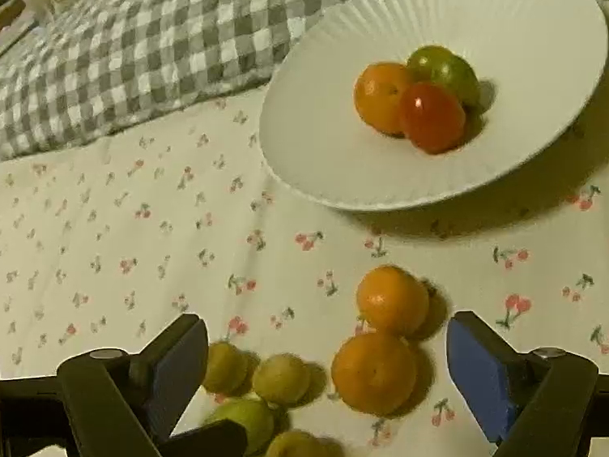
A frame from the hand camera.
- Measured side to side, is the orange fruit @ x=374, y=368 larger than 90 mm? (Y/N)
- N
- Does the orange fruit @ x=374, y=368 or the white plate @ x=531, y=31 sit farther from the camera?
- the white plate
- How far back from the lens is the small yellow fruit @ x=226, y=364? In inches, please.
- roughly 11 in
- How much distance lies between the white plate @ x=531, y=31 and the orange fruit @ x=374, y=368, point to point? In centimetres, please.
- roughly 22 cm
